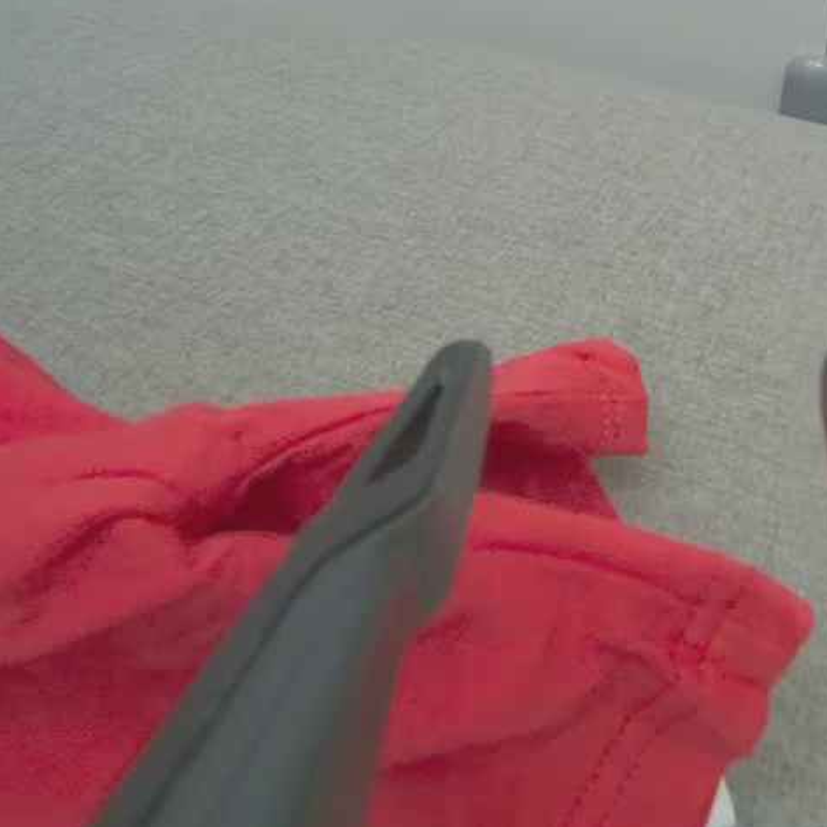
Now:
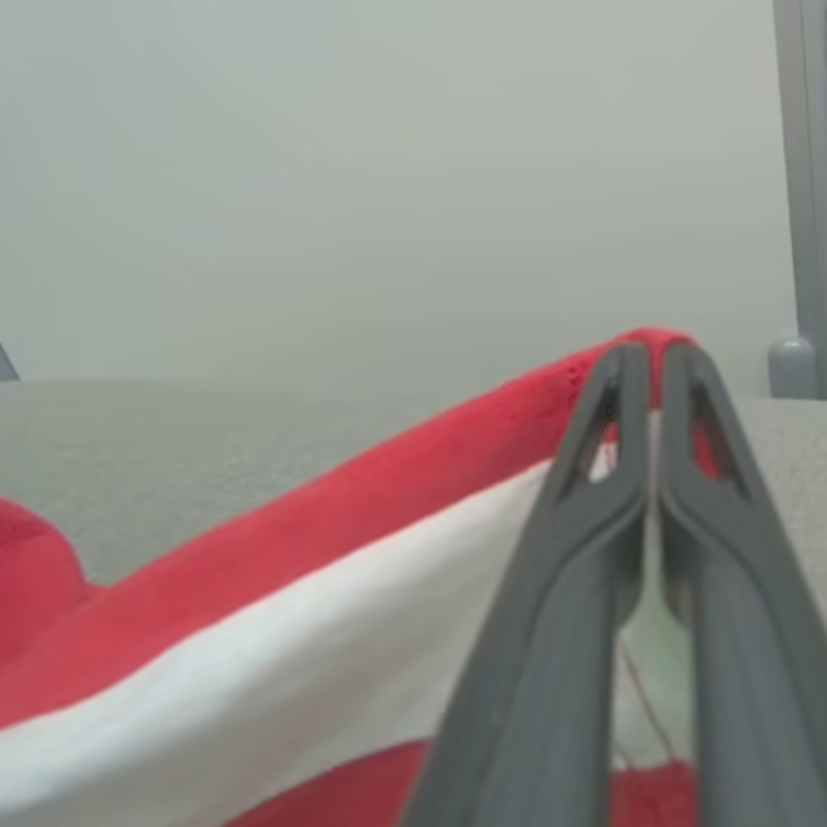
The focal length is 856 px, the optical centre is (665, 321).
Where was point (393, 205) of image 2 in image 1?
out of view
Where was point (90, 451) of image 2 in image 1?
out of view
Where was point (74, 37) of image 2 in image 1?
out of view
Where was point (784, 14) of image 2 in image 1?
out of view
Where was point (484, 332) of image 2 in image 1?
out of view
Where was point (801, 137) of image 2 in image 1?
out of view
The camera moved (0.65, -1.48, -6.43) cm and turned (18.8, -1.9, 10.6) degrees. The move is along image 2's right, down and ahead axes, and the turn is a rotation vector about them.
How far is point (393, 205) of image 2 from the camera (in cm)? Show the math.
In image 1: out of view, so can't triangulate
Estimated depth ≈ 72.2 cm
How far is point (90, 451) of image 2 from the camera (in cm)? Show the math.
In image 1: out of view, so can't triangulate
Estimated depth ≈ 42.4 cm
